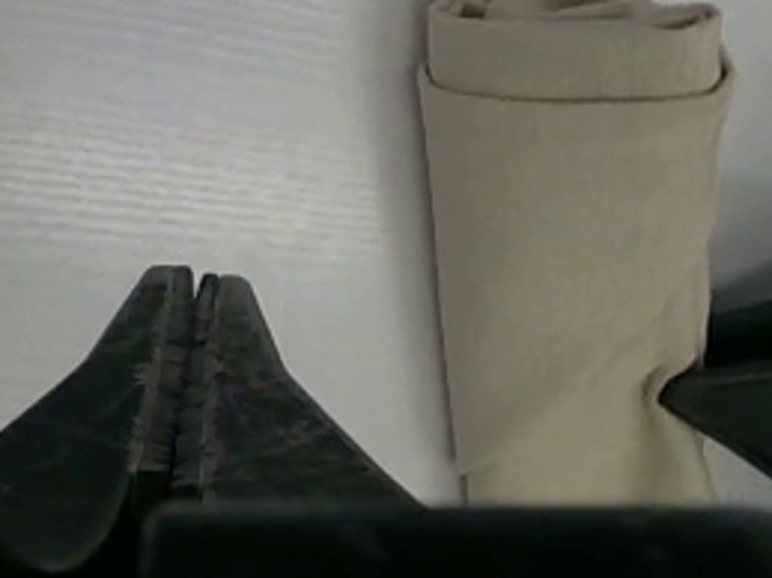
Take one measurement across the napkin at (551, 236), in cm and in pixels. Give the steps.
Physical size ≈ 7.7 cm
Endpoints: (433, 236), (710, 236)
Size in pixels = 710 − 433 = 277 px
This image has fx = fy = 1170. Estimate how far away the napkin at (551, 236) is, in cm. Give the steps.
Distance = focal length × physical size / size in pixels = 1170 × 7.7 / 277 = 32.5 cm
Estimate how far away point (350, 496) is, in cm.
7.8
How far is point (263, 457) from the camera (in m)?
0.086
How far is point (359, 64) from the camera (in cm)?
31.6
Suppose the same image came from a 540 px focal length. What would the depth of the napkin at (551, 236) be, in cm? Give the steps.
Distance = focal length × physical size / size in pixels = 540 × 7.7 / 277 = 15.0 cm
